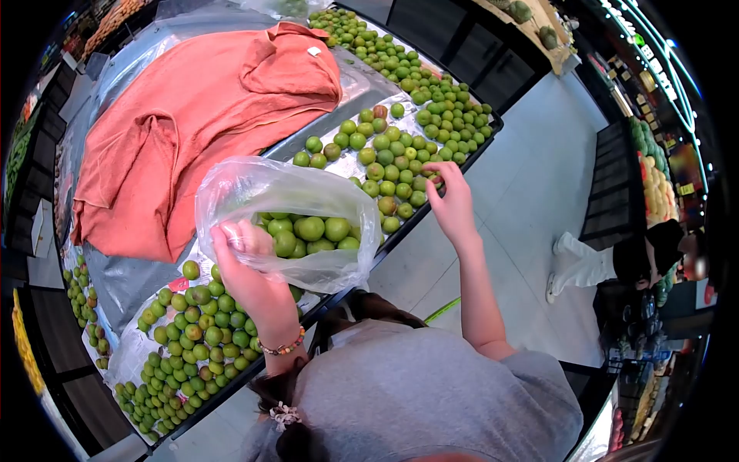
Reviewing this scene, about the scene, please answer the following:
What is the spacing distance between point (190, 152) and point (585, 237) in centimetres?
284.2

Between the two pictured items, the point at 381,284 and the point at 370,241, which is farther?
the point at 381,284

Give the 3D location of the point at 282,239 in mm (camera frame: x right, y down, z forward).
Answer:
(-110, 11, 310)

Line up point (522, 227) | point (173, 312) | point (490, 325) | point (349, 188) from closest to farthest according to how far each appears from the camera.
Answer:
point (349, 188) < point (490, 325) < point (173, 312) < point (522, 227)

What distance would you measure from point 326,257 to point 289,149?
281mm

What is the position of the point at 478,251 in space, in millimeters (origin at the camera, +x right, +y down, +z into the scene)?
(171, 31, 326)

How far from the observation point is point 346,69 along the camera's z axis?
49.7 centimetres

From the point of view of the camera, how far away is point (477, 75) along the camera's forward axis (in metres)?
1.60

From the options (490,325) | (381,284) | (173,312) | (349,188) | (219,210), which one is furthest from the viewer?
(381,284)

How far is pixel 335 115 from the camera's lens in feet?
1.60

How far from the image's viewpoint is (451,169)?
1.105 feet

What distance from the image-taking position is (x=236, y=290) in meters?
0.20

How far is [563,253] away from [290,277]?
2431 millimetres

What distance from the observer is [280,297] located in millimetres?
221

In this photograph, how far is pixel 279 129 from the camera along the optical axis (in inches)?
16.48

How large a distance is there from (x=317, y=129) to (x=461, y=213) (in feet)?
1.13

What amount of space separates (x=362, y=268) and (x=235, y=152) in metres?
0.33

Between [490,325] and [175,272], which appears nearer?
[490,325]

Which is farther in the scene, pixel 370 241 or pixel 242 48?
pixel 242 48

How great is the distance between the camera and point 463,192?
32.4cm

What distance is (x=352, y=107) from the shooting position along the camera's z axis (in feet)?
1.64

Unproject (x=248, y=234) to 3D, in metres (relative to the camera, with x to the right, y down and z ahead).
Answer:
(-0.115, 0.003, 0.216)

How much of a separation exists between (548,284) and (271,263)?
2388mm
